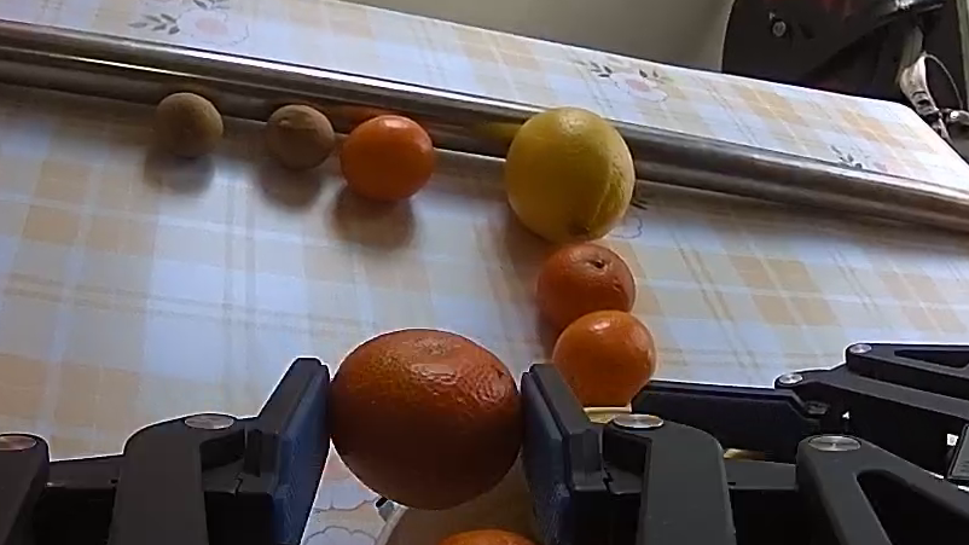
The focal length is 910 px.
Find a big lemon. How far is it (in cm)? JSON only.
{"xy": [567, 172], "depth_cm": 36.6}
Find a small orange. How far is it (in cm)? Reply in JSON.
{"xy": [386, 155], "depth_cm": 36.7}
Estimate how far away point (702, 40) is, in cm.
173.4
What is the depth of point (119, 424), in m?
0.251
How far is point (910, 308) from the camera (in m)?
0.433
